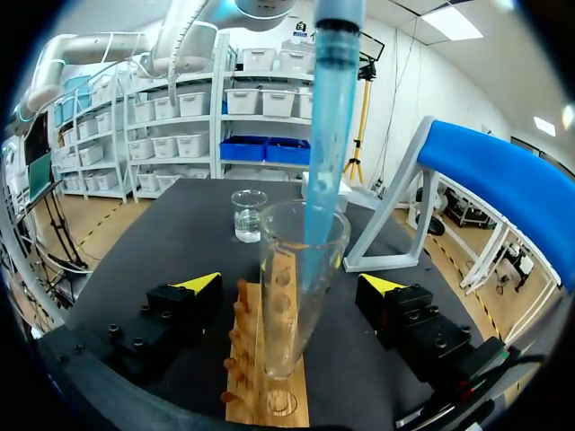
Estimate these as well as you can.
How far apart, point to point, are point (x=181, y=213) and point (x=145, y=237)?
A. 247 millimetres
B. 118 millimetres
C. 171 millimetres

B.

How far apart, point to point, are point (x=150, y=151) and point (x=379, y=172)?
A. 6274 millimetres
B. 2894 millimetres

B.

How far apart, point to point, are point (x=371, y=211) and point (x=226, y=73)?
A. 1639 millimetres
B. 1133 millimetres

A.

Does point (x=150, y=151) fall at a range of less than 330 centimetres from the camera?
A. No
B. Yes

B.

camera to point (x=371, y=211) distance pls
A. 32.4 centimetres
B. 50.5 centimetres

B.

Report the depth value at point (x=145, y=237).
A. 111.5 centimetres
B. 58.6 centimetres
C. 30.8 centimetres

C.

